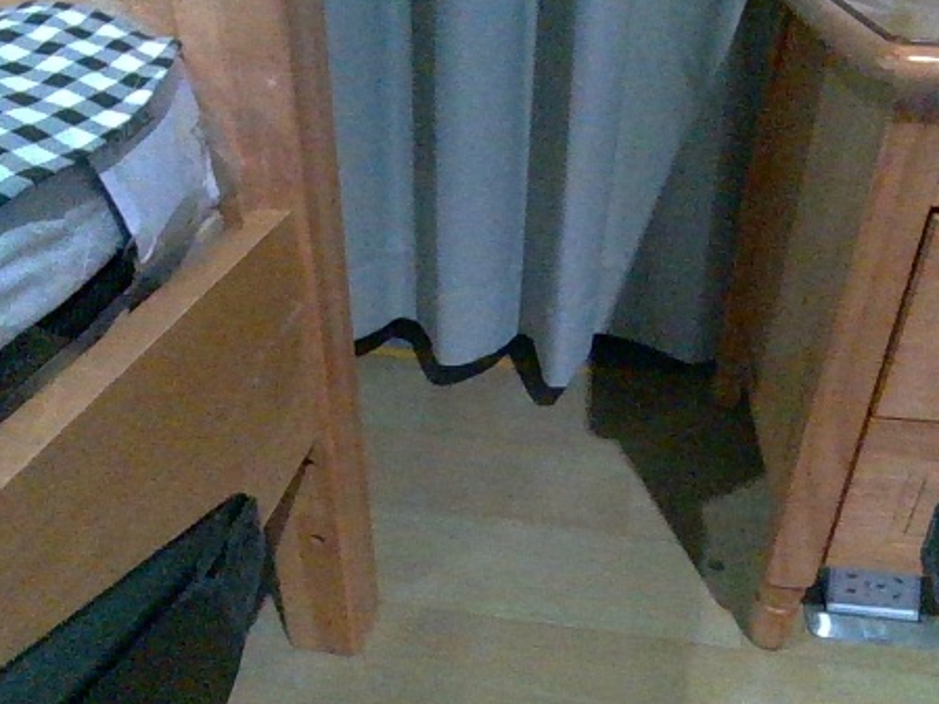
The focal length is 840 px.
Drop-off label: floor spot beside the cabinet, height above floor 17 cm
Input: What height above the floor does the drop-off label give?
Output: 17 cm
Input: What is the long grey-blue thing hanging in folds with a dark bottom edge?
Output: A curtain
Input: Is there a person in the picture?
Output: No, there is no person in view.
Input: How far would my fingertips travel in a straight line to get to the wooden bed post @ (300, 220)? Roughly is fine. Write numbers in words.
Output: forty-one centimetres
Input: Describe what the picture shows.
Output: It shows the corner of a wooden bed on the left, a wooden cabinet on the right, and a grey-blue curtain hanging between them above a light wood-look floor.
